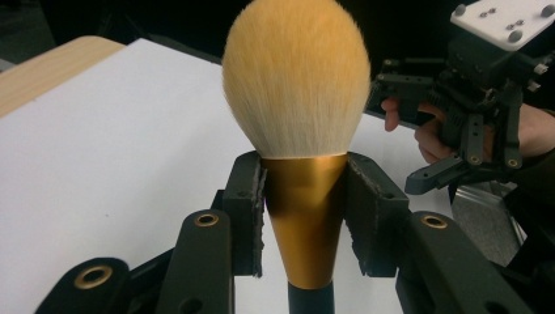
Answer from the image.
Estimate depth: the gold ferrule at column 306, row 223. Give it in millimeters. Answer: 84
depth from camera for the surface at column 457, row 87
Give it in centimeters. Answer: 22.7
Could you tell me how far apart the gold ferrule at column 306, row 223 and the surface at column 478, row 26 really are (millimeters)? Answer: 206
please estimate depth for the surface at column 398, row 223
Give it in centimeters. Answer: 6.8
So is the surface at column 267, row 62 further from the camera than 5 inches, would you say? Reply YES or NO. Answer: NO
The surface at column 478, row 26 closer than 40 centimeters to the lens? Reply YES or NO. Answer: YES
